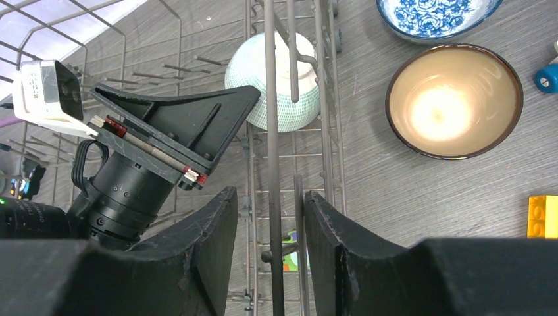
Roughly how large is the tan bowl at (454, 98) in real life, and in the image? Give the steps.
True size ≈ 10.9 cm
Opposite edges: (454, 44), (454, 158)
Apparent size = 158 - 44 = 114 px
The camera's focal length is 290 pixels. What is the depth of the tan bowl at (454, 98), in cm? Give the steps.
Distance from the camera = focal length · true size / apparent size = 290 · 10.9 / 114 = 27.7 cm
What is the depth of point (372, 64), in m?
0.349
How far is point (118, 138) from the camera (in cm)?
20.3
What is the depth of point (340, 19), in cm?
37.0
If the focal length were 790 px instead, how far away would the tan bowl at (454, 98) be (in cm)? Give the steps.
Distance from the camera = focal length · true size / apparent size = 790 · 10.9 / 114 = 75.5 cm
